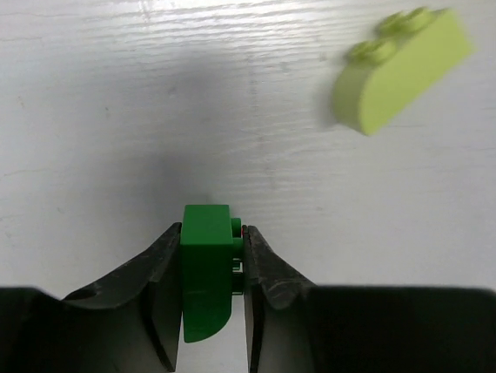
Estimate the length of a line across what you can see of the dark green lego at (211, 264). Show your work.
Actual span ≈ 5.2 cm
Edge pixels: (211, 205), (211, 335)
Span in the image = 335 - 205 = 130 px
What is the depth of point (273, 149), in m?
0.16
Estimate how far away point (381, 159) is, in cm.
16.9
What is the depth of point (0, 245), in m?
0.17
